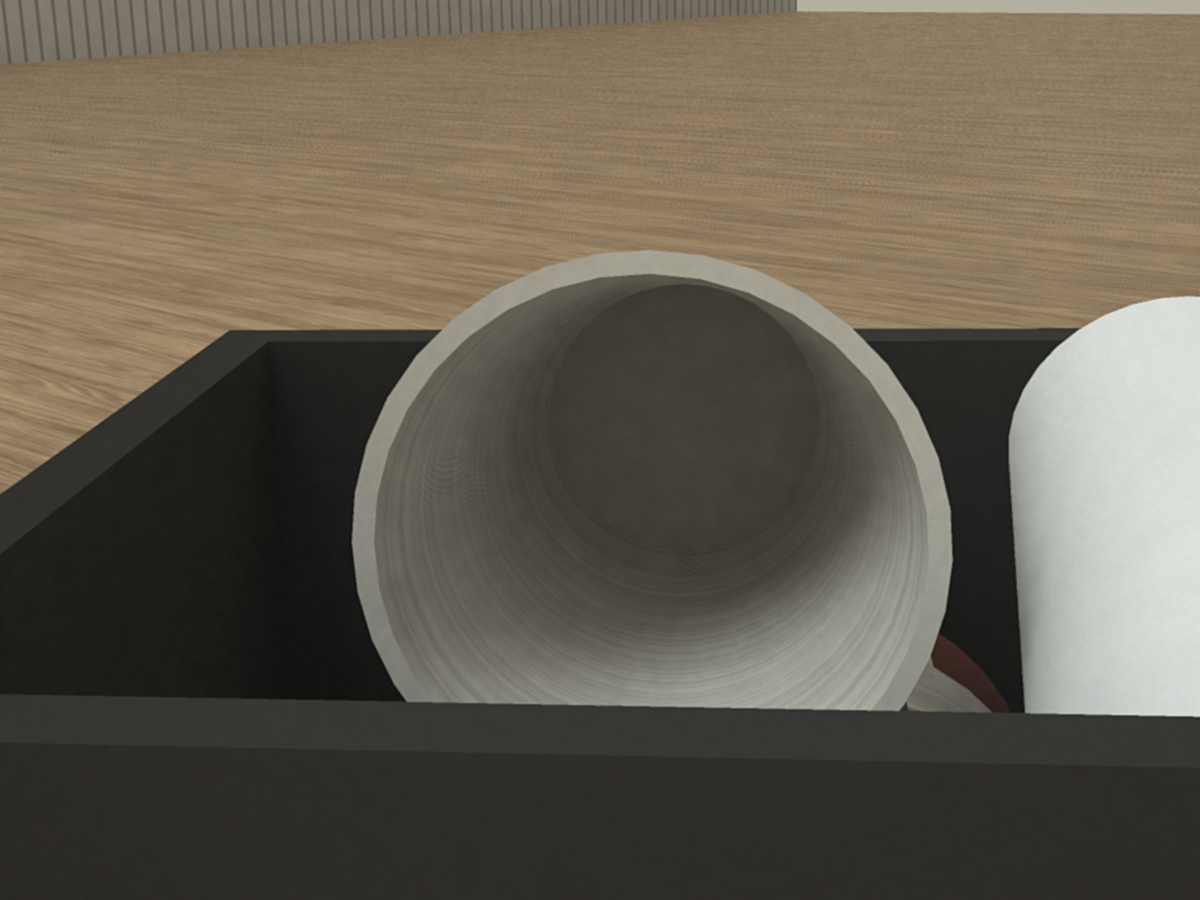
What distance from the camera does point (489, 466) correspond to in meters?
0.280

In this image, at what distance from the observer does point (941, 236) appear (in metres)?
1.204

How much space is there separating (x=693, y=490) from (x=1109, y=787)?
15.6cm

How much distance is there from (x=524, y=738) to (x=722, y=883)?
0.081 ft

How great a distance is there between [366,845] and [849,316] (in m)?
0.799

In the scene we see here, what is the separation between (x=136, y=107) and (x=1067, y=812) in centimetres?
242.9

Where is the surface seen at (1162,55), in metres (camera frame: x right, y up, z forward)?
(0.998, 0.700, 3.040)

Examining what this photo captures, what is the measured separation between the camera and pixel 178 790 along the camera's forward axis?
0.176m

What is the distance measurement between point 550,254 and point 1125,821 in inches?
40.07

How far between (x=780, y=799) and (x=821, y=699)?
0.074m

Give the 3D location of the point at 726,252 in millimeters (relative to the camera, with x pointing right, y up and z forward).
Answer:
(86, 134, 1160)

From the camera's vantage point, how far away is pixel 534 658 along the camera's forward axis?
0.263 metres

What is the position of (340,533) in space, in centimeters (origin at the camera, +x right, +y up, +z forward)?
(-5.6, -1.8, 36.9)

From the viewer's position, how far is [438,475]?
0.831 ft

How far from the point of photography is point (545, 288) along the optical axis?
8.64 inches

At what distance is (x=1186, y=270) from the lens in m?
1.060

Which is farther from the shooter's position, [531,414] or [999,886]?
[531,414]

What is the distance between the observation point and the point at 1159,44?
3.363 m

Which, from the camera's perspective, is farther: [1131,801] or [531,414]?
[531,414]

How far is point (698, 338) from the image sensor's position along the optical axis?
0.311m

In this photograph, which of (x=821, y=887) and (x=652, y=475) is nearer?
(x=821, y=887)
